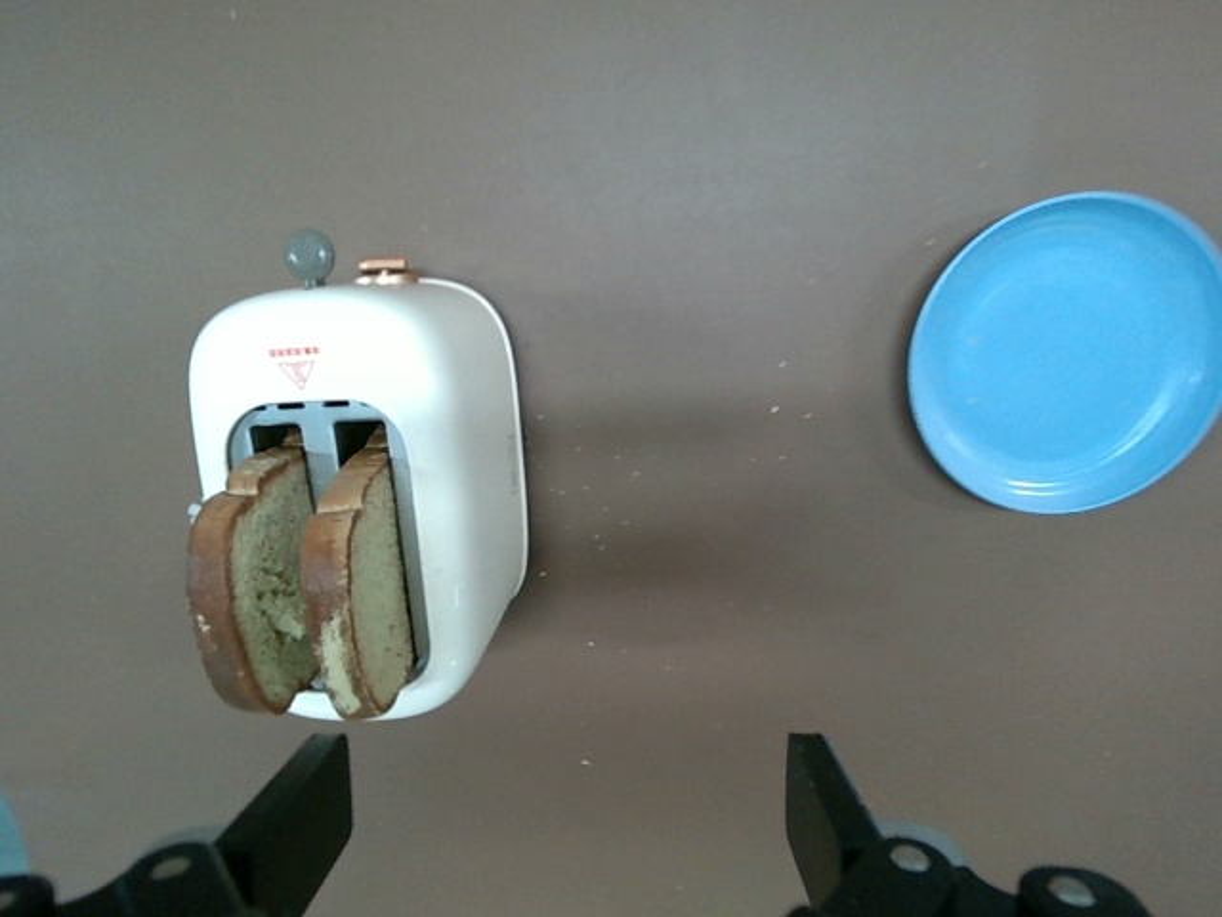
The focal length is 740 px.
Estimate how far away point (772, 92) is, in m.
0.451
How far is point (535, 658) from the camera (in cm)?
55.2
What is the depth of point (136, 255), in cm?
49.2
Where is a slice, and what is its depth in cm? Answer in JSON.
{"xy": [243, 549], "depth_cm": 30.1}
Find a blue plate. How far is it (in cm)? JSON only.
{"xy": [1066, 352], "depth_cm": 47.2}
